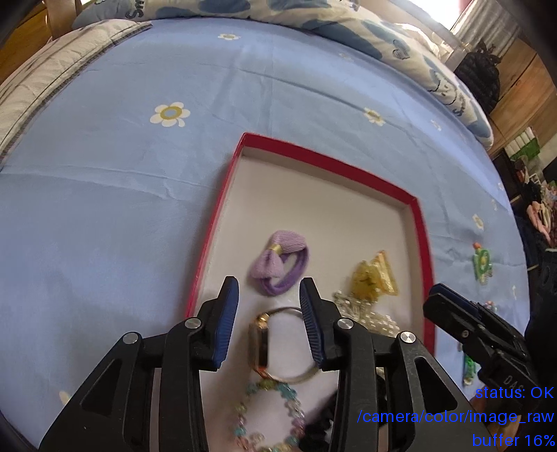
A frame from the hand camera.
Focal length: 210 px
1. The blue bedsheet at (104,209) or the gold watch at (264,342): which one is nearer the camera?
The gold watch
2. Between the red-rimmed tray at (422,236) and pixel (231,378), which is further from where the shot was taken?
The red-rimmed tray at (422,236)
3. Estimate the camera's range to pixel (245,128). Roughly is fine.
22 centimeters
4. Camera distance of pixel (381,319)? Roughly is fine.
15 centimeters
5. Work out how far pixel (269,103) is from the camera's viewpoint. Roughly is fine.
24 centimeters
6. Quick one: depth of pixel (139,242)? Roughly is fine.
14 centimeters
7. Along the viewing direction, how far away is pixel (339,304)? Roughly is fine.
16 centimeters
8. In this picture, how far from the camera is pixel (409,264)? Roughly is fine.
20 centimeters
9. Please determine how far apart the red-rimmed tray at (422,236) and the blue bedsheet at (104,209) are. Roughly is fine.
31 centimeters
